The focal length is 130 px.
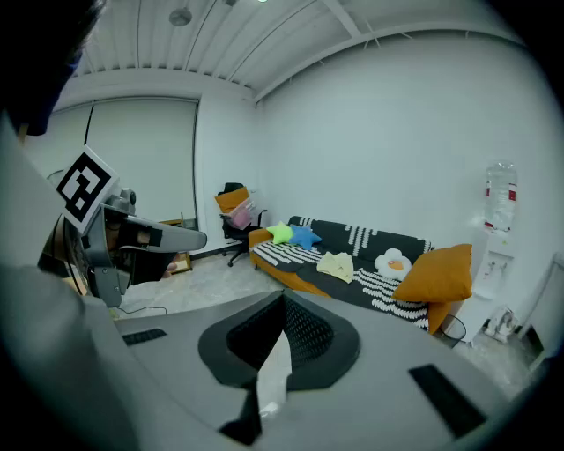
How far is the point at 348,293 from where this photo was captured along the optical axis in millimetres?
697

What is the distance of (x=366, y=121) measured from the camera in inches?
36.78

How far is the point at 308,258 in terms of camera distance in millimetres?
1145

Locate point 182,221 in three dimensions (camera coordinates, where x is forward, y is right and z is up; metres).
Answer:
(1.550, -1.365, 0.062)

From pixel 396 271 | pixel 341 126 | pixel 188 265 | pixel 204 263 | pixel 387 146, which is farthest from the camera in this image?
pixel 204 263

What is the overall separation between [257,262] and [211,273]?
2.147 feet

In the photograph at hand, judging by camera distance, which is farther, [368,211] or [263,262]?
[263,262]

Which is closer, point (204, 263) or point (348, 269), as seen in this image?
point (348, 269)

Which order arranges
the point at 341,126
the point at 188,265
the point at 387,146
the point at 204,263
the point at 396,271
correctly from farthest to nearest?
1. the point at 204,263
2. the point at 188,265
3. the point at 341,126
4. the point at 387,146
5. the point at 396,271

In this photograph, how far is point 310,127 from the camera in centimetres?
138.5

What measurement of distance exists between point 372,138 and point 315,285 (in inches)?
52.57

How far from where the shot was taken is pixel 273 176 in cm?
202.2

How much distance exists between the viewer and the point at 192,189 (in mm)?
1698

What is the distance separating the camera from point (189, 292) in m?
1.117

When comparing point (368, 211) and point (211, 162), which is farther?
point (211, 162)

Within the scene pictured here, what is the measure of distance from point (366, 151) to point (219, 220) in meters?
2.069

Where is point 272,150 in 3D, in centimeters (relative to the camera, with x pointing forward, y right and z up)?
(194.1, -17.4, 120.8)

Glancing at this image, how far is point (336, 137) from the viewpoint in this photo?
3.927 feet

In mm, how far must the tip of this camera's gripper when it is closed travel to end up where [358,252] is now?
1238

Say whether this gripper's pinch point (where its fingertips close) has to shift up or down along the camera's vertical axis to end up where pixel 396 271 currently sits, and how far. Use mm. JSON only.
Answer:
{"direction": "down", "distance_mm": 268}

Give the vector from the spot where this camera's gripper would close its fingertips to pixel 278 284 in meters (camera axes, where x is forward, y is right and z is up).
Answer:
(1.248, -0.054, -0.568)

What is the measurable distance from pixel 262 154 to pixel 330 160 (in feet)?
4.354

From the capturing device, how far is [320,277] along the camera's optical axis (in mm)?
860

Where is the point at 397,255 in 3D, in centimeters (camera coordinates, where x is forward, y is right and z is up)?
(83.7, 88.9, -22.6)

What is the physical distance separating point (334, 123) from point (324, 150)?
31.1cm

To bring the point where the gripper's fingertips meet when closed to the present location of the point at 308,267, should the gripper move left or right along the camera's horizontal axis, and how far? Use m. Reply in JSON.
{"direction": "right", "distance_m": 0.203}

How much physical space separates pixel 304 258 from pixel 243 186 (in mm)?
1504
